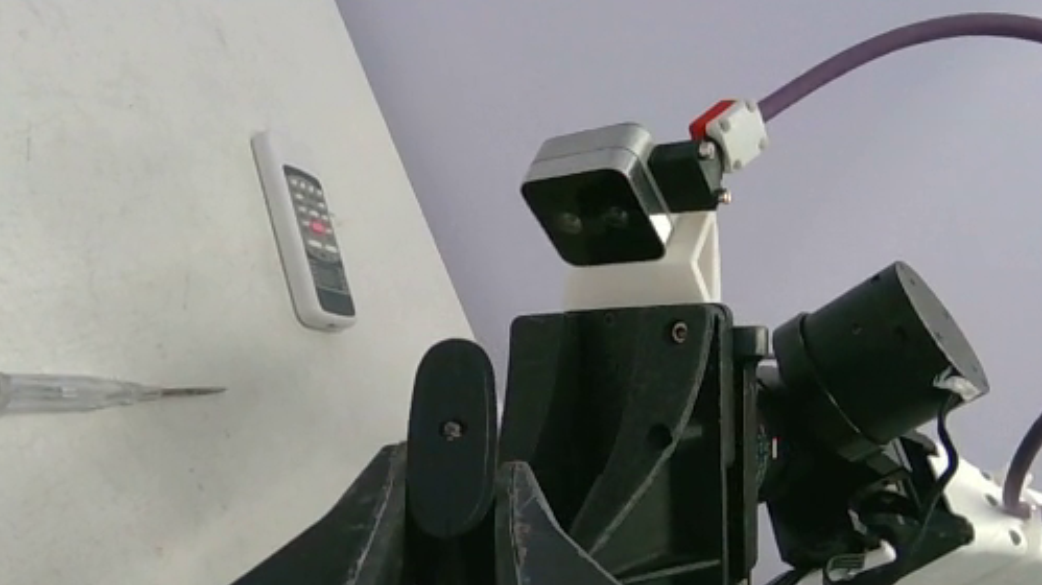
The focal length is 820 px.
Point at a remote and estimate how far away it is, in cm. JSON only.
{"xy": [295, 197], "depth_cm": 52.8}
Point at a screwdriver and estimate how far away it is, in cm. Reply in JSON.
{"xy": [9, 391], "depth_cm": 29.7}
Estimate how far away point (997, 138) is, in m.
0.677
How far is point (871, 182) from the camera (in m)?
0.706
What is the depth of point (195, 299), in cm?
42.8
